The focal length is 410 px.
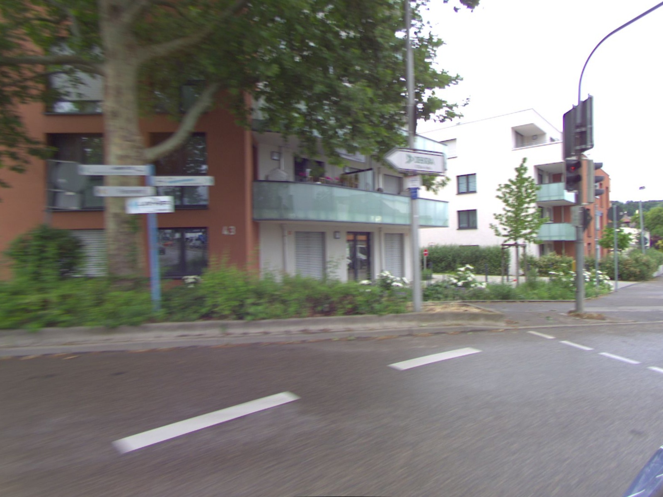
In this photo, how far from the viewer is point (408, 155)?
718cm

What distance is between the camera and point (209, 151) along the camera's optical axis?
1283cm

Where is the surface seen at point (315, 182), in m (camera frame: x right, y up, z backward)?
(-0.55, 2.31, -14.83)

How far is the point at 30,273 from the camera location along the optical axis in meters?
6.69

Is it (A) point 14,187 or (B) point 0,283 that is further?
(A) point 14,187

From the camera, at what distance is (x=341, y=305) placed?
757cm

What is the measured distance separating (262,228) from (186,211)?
10.2ft

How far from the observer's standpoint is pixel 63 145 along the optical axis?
1305 cm

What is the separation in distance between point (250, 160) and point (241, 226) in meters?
3.22

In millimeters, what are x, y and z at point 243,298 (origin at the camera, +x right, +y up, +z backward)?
(-1459, -798, -6912)

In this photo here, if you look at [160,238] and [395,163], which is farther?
[160,238]

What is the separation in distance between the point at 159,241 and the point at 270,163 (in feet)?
15.6

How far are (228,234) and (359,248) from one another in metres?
9.35

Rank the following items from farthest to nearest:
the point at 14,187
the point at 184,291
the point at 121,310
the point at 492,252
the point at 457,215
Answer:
the point at 457,215 > the point at 492,252 > the point at 14,187 > the point at 184,291 > the point at 121,310

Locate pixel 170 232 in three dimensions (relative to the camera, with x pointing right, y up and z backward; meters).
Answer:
(-5.68, 0.56, -14.65)

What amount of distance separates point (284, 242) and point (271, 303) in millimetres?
9005

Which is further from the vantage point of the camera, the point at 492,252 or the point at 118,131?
the point at 492,252

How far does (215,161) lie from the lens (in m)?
12.8

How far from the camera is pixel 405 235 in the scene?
21869 mm

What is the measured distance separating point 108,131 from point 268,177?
7.15 meters

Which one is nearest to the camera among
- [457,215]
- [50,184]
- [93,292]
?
[93,292]

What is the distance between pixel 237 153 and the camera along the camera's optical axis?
12841 millimetres

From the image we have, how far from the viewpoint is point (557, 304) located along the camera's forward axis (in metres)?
9.57
